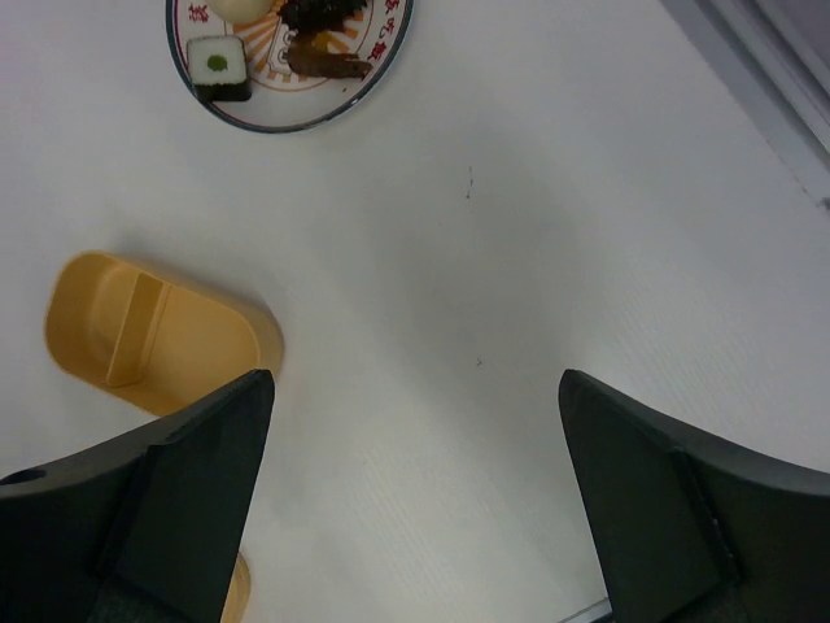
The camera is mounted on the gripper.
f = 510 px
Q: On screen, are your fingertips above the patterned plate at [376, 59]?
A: no
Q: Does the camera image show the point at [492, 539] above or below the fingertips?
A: below
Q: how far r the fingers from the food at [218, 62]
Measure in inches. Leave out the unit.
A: 13.4
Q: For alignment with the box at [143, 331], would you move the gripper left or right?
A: left
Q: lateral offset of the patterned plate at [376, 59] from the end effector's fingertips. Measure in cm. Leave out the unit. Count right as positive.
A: -2.9
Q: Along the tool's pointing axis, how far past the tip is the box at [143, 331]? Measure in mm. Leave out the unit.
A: 180
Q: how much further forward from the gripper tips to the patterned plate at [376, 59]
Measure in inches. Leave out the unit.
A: 11.7
